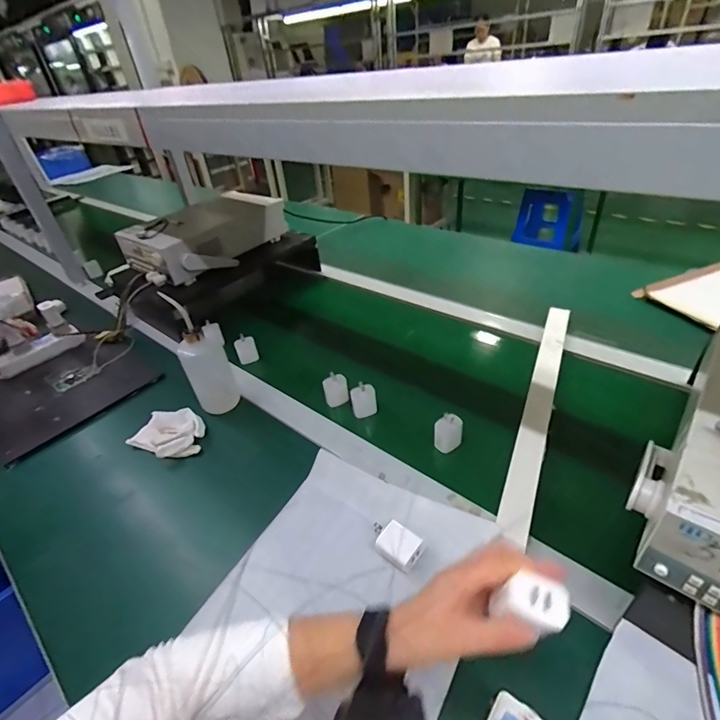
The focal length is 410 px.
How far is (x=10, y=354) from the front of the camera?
0.872 metres

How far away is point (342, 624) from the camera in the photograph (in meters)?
0.375

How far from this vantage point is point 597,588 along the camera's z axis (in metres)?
0.437

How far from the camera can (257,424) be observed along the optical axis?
2.283 ft

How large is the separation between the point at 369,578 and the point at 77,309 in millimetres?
1076

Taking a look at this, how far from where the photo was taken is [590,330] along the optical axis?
81.5 cm

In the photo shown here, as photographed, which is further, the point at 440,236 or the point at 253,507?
the point at 440,236

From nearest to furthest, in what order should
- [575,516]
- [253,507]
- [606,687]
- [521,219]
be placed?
[606,687] < [575,516] < [253,507] < [521,219]

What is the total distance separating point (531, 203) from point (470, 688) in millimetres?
2674

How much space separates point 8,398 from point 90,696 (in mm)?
687

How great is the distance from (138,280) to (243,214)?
0.291 metres

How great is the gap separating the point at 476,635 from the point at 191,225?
0.952 m

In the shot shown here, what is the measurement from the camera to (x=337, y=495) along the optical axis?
1.811 ft

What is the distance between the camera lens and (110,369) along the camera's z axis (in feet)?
2.809

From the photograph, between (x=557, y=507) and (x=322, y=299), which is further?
(x=322, y=299)

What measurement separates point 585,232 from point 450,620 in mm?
2742

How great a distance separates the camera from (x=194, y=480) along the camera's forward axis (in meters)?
0.654

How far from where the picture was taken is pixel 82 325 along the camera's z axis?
1.154 m

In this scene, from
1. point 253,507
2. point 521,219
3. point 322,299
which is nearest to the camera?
point 253,507

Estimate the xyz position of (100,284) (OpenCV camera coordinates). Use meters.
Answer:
(-0.759, -0.222, 1.200)

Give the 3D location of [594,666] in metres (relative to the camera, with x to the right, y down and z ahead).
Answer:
(0.225, 0.294, 0.394)

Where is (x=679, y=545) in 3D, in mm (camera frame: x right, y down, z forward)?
(249, 144, 319)

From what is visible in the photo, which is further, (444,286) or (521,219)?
(521,219)
